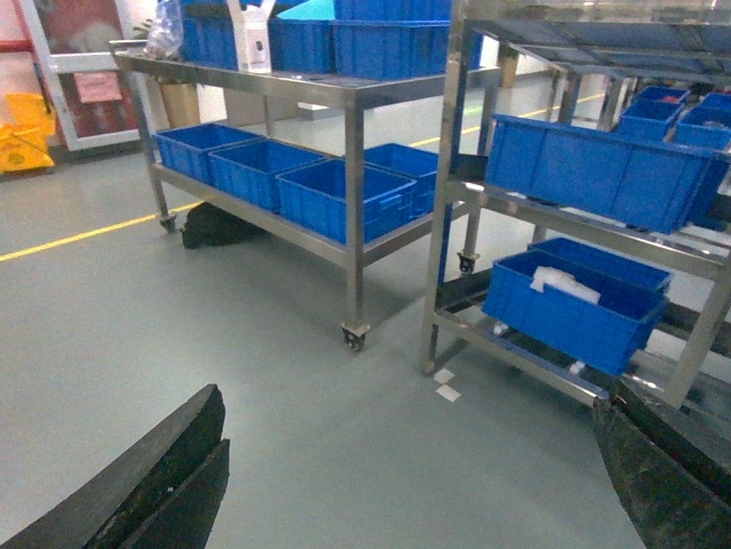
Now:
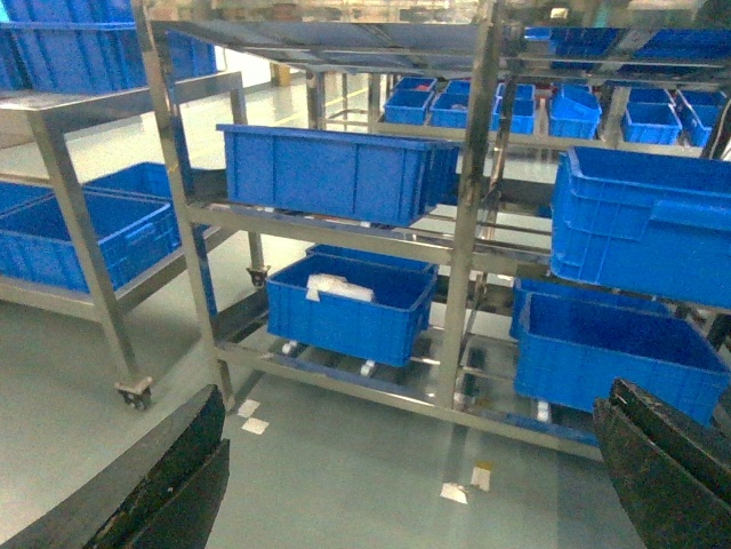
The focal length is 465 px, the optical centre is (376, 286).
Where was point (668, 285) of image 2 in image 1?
out of view
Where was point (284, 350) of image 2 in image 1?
[496, 330]
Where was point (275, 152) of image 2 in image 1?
[543, 145]
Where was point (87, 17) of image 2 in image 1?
[395, 16]
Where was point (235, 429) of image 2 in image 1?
[430, 390]
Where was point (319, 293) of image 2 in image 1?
[544, 285]
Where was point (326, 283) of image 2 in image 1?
[553, 277]
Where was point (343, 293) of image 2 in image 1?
[569, 290]
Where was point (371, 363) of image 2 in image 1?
[582, 364]
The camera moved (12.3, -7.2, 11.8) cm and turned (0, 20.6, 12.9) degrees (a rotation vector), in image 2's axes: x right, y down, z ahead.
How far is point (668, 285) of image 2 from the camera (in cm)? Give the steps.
Same point in image 1: out of view, so can't triangulate
Depth ~ 66.6 cm
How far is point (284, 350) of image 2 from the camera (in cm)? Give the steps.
Same point in image 1: (496, 330)
Lens distortion: small
Without the rotation = (496, 330) rotated by (0, -20.6, -12.9) degrees = (334, 320)
Shift in x = 334 - 284 = 50 px
Pixels from centre = 334 - 376 = -42 px
Depth = (focal length * move right - pixels from centre * move ahead) / shift = (465 * 12.3 - (-42) * 11.8) / 50 = (5719.5 - (-495.6)) / 50 = 6215.1 / 50 = 124.3 cm
